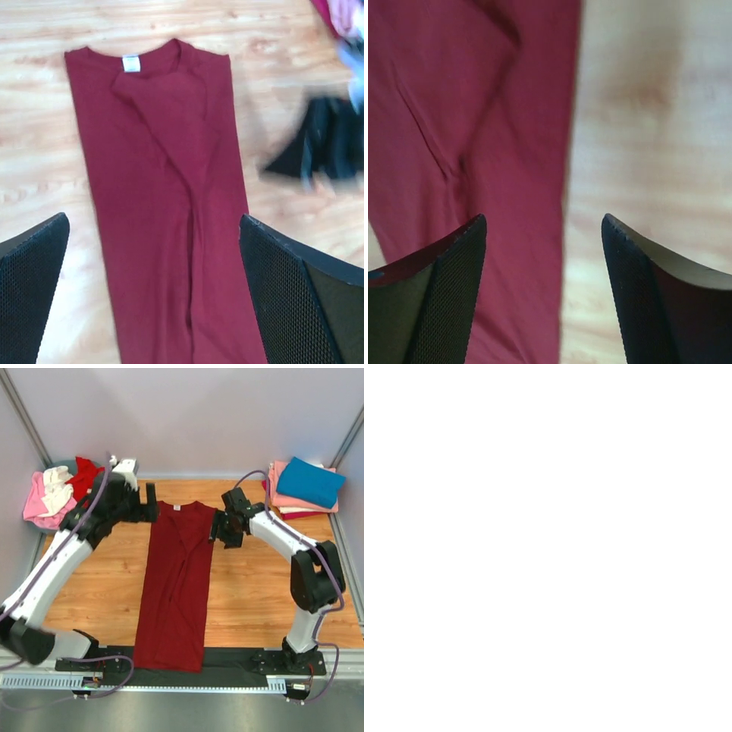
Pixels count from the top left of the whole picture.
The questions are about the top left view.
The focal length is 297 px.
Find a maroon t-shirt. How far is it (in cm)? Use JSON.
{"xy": [166, 212], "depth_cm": 43.9}
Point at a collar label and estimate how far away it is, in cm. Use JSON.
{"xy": [130, 63], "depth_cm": 46.0}
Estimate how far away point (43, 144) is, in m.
0.42
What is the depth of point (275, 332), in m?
0.10
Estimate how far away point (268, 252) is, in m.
0.11
